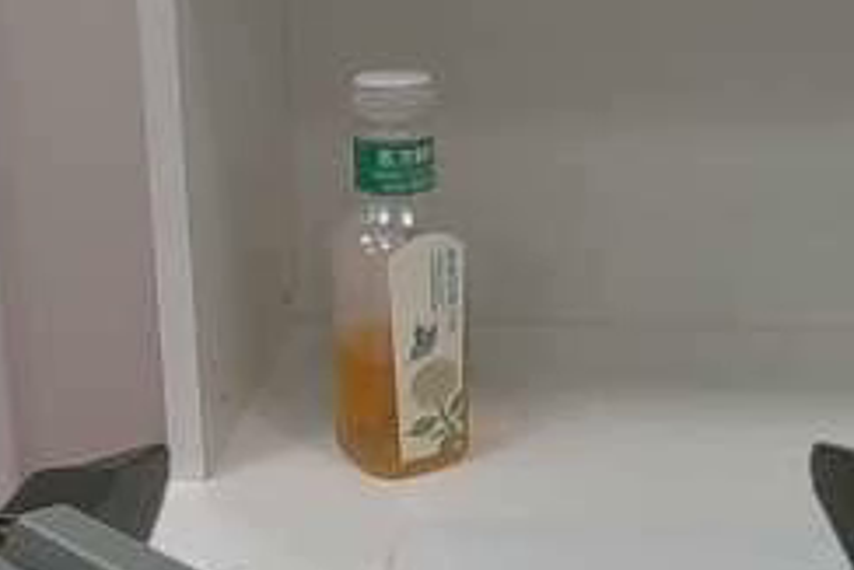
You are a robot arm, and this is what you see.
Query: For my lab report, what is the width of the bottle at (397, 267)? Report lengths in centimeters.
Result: Best guess: 6.7 cm.
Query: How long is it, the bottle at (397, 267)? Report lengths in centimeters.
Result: Looks like 20.5 cm.
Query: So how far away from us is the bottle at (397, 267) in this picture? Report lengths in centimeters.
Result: I'd estimate 67.2 cm.
